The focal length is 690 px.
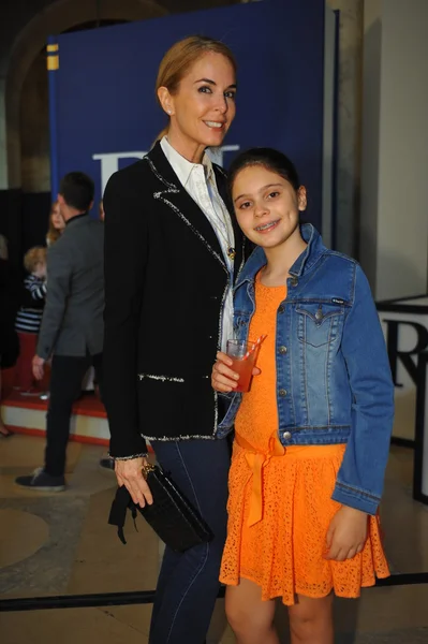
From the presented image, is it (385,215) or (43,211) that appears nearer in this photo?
(385,215)

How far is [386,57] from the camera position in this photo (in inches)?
175

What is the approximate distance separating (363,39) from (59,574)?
13.0 ft

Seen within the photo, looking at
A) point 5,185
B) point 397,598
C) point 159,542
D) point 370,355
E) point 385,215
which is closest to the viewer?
point 370,355

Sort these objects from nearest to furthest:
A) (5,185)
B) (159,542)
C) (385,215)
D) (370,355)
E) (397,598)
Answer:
1. (370,355)
2. (397,598)
3. (159,542)
4. (385,215)
5. (5,185)

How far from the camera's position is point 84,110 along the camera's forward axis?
4.55 m

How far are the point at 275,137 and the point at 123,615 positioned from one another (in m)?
2.71

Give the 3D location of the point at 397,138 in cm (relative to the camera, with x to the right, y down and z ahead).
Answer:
(121, -120, 455)

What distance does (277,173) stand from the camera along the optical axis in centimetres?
156

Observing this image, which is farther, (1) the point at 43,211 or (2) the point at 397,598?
(1) the point at 43,211

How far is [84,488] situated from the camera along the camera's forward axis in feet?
12.2

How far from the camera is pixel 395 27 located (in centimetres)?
444

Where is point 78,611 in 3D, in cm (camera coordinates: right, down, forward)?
(-47, 101, 241)

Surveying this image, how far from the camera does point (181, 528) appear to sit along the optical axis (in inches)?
62.5

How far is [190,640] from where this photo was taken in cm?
163

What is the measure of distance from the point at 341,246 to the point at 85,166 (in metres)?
1.84

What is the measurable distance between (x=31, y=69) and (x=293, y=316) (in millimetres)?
11277

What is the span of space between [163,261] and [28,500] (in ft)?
7.78

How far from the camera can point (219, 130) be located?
165cm

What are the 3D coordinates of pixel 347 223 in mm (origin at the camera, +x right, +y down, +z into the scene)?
(935, -690, 4859)

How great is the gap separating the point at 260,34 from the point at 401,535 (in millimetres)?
2804

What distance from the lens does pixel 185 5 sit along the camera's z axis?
9227 millimetres

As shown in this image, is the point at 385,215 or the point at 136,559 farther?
the point at 385,215
